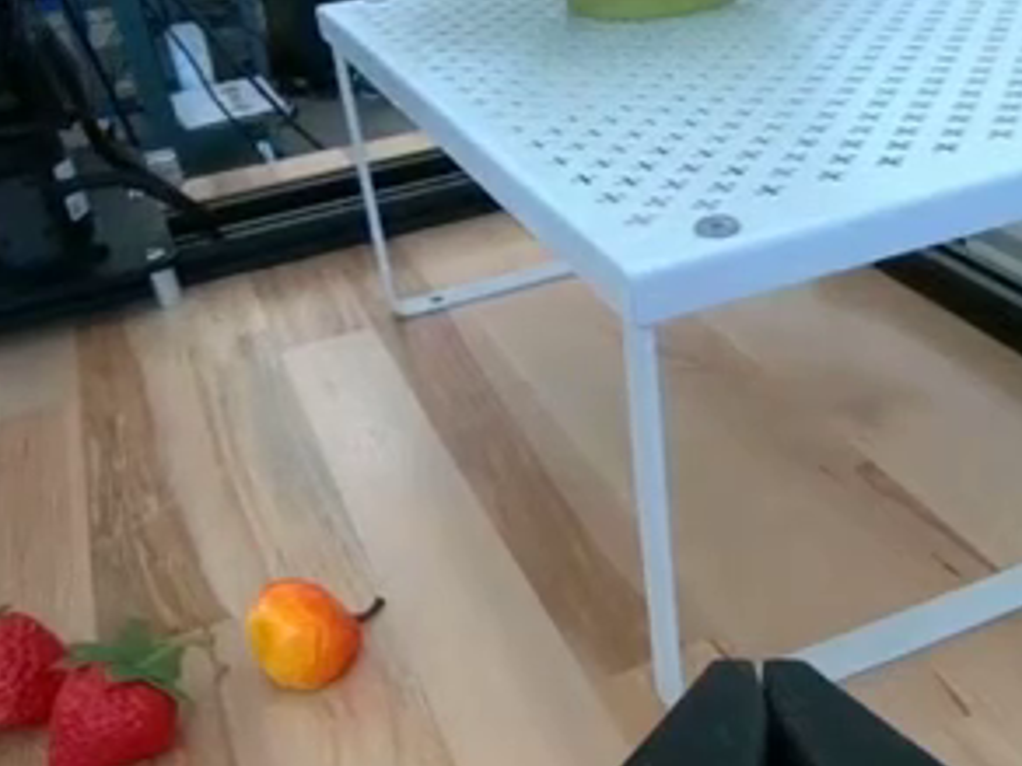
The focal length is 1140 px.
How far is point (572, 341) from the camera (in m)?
0.506
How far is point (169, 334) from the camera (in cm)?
54.3
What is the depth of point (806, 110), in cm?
30.3
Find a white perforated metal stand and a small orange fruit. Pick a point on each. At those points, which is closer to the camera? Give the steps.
White perforated metal stand: at (733, 152), depth ≈ 28.0 cm
Small orange fruit: at (306, 631), depth ≈ 32.7 cm
Depths: 28.0 < 32.7
Closer to the camera: white perforated metal stand
